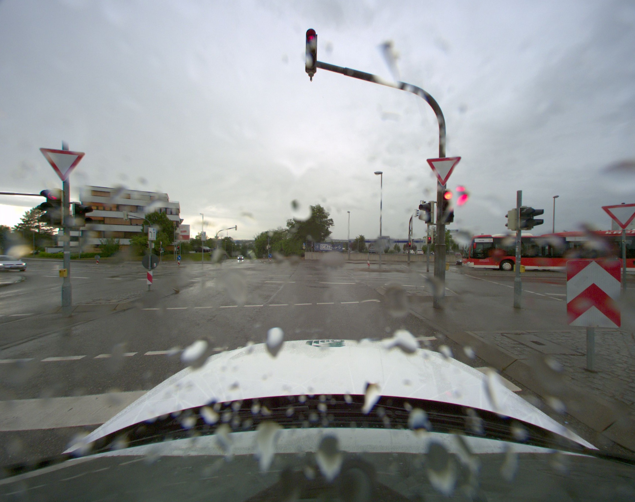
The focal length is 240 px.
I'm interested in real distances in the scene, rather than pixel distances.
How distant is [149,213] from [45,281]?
4809 centimetres

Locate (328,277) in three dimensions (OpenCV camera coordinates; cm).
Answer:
(42, 163, 1417)

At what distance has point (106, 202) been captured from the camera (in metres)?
55.1

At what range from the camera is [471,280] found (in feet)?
42.5

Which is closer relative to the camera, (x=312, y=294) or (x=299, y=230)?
(x=312, y=294)

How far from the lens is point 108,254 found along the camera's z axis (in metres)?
49.5

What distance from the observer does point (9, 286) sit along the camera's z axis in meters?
12.2

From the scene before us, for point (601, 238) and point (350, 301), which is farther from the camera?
point (601, 238)

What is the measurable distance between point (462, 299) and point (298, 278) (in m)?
8.47

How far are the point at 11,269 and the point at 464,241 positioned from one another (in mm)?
40980

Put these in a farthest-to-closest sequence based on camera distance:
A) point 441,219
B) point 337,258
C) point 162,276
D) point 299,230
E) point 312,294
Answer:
1. point 299,230
2. point 337,258
3. point 162,276
4. point 312,294
5. point 441,219

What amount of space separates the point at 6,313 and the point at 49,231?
109103 millimetres

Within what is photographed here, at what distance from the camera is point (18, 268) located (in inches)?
847

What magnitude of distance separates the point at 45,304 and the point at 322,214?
42263 millimetres

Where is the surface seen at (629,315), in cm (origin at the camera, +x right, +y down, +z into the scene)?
(759, 160, 587)

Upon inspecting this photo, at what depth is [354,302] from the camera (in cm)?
708

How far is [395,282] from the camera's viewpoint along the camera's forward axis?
464 inches

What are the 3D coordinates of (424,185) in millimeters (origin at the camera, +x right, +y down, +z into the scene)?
(2786, -1715, 6462)

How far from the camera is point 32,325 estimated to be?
5135mm

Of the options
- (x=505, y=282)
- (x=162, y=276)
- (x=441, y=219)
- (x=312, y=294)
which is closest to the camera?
(x=505, y=282)

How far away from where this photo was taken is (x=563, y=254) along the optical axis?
771 inches

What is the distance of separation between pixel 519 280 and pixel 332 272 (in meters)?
14.2

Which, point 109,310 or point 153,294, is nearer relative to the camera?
point 109,310
